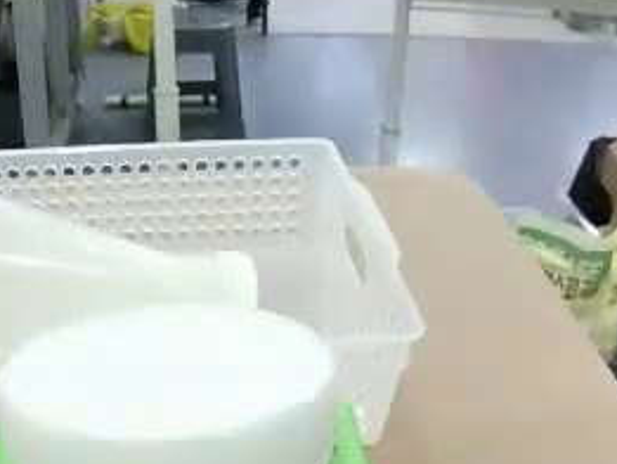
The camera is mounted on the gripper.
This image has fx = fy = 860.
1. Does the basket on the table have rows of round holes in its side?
Yes, its far side has rows of round holes.
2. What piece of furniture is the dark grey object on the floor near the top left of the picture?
A stool
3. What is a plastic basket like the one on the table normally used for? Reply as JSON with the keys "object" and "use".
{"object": "plastic basket", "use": "holding and organizing items"}
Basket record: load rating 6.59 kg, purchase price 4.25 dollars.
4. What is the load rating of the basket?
6.59 kg
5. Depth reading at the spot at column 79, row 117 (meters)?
Somewhere near 2.92 meters.
